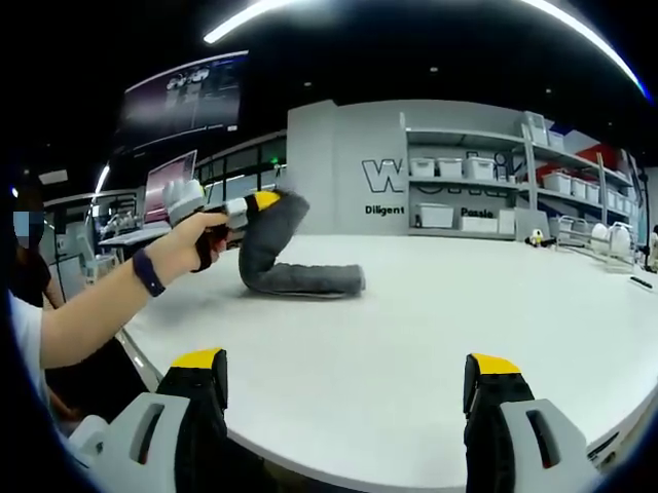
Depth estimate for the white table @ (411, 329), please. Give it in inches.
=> 9.3 in.
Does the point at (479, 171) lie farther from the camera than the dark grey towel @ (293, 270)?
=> Yep.
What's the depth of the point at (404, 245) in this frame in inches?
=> 34.1 in.
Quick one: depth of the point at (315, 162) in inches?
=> 108.1 in.
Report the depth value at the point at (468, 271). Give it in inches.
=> 17.9 in.
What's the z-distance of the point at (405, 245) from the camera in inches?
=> 34.0 in.
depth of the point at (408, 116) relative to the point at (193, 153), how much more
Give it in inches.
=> 76.3 in.
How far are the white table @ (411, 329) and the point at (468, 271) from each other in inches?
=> 12.3 in.
